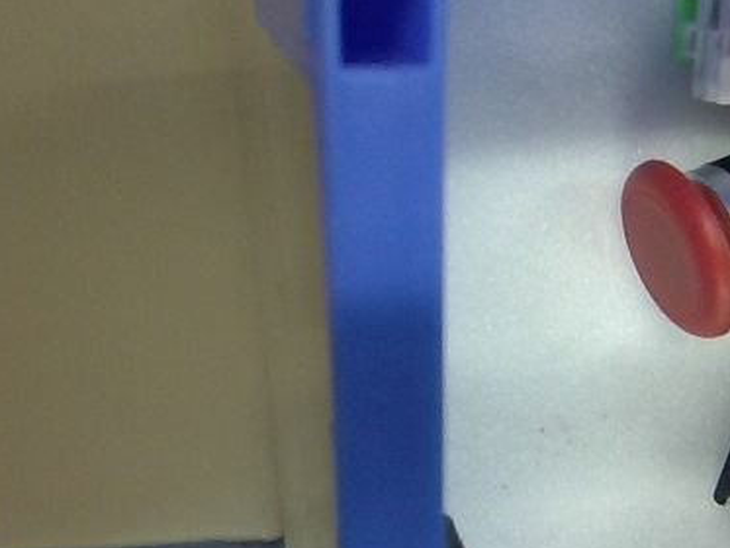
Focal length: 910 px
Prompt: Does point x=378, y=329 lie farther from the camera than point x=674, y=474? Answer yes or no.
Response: No.

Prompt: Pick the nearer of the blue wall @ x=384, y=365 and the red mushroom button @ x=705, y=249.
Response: The blue wall.

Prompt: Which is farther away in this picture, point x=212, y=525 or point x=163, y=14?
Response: Point x=212, y=525.

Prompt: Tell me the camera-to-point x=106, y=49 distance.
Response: 28.8 cm.

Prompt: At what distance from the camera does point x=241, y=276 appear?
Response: 31.6 cm.

